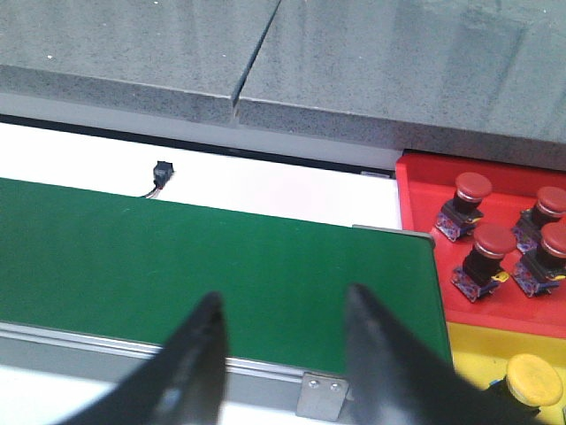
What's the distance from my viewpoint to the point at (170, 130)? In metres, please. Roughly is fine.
About 0.60 metres.
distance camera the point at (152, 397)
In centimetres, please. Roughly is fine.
It's about 7 centimetres away.
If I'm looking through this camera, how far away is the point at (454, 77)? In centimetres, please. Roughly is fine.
The point at (454, 77) sits about 61 centimetres away.
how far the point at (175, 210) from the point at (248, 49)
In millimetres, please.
They're about 320 millimetres apart.
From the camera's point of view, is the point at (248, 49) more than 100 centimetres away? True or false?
False
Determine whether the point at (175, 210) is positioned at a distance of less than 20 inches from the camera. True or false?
True
